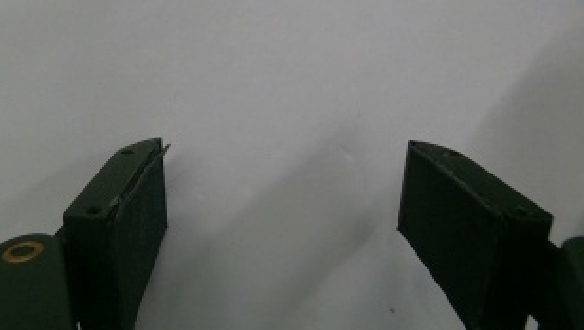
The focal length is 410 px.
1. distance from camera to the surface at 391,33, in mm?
139 mm.
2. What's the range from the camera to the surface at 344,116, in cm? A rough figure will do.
13 cm.
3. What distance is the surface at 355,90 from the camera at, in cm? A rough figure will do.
13 cm.
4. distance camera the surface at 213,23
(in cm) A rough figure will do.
12 cm.
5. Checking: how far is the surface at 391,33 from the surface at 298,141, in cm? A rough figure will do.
5 cm.
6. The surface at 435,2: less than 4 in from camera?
No.
